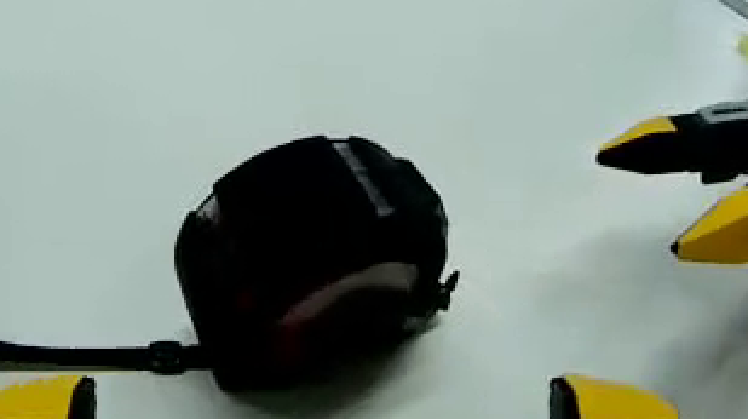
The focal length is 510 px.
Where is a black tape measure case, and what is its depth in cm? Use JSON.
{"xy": [311, 257], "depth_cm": 13.0}
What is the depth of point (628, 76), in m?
0.500
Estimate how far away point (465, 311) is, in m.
0.217
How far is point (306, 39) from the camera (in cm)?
38.7
